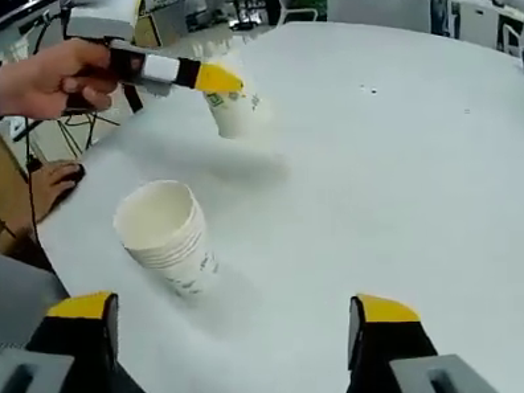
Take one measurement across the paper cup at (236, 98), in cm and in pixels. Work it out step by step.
True span ≈ 5.8 cm
Opposite edges: (211, 112), (256, 88)
Span in pixels = √((256 - 211)² + (112 - 88)²) = 51 px
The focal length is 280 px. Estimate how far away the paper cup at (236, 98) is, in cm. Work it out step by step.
Depth = focal length · true span / span in pixels = 280 · 5.8 / 51 = 31.8 cm
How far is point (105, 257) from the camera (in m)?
0.33
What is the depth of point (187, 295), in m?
0.27
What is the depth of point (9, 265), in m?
0.26
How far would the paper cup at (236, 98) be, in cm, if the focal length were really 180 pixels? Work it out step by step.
Depth = focal length · true span / span in pixels = 180 · 5.8 / 51 = 20.5 cm
